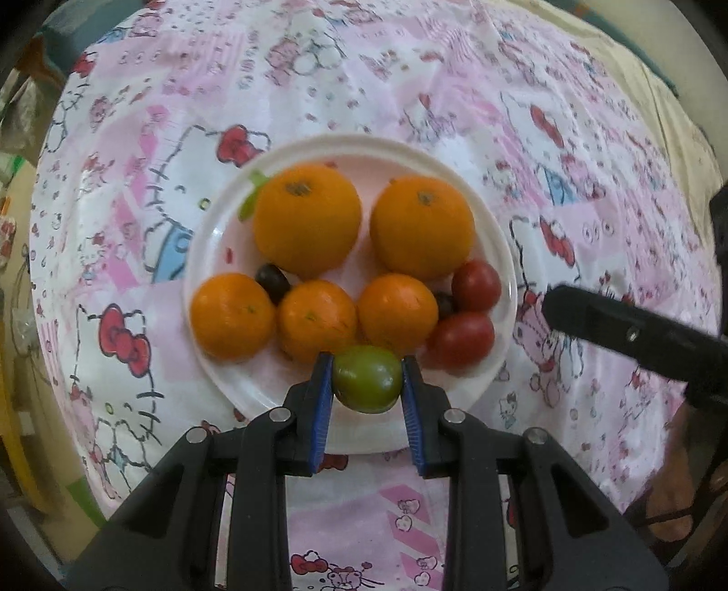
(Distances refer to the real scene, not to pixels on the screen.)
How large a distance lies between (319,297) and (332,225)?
3.5 cm

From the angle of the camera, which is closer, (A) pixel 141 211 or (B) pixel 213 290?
(B) pixel 213 290

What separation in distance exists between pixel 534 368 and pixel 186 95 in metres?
0.368

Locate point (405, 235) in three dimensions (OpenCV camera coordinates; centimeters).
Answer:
(2.0, -2.8, 14.0)

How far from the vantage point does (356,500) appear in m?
0.137

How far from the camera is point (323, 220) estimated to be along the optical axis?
0.427 ft

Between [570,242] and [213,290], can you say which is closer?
[213,290]

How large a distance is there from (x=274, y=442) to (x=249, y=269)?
11.6 cm

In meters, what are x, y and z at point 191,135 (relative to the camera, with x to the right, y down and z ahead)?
(-0.141, -0.126, 0.168)

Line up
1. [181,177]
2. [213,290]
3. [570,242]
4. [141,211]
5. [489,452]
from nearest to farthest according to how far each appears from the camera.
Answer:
[489,452], [213,290], [141,211], [181,177], [570,242]

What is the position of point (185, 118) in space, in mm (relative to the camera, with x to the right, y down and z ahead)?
(-154, -148, 168)

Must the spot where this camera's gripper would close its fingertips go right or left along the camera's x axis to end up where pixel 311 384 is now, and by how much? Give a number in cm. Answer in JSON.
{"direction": "left", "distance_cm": 1.9}

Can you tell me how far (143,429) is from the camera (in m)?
0.113

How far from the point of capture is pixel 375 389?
10.4 cm

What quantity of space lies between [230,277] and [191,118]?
170mm

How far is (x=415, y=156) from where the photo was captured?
178 millimetres

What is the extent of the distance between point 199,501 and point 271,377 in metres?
0.101

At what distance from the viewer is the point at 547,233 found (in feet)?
0.607

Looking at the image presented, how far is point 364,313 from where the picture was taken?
5.55 inches

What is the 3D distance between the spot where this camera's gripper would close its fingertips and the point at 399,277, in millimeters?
47

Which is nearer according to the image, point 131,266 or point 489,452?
point 489,452

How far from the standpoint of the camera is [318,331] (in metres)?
0.133

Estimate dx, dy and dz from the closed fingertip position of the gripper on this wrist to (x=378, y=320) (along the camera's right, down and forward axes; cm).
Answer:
(0.6, -2.1, 0.8)

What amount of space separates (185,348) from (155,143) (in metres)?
0.163

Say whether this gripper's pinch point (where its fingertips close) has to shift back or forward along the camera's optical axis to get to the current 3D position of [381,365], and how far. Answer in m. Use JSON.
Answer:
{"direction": "back", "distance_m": 0.022}

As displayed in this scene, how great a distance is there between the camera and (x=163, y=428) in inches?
4.69

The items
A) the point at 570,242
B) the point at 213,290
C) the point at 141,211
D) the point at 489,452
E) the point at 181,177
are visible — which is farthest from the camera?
the point at 570,242
